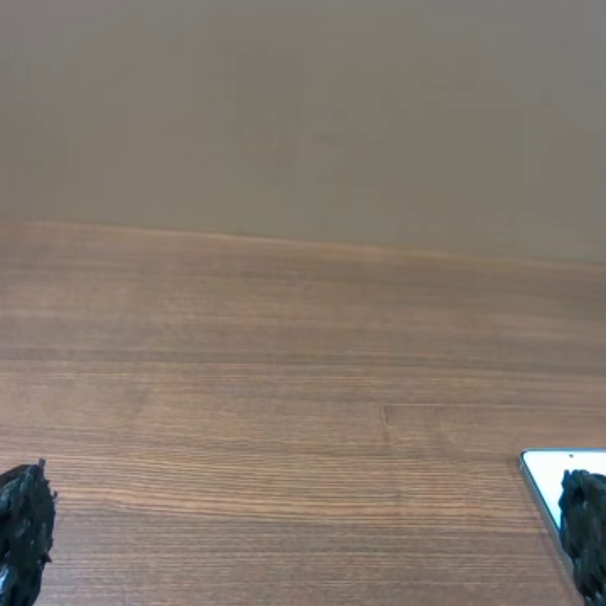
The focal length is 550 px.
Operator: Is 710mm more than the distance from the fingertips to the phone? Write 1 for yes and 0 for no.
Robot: 1
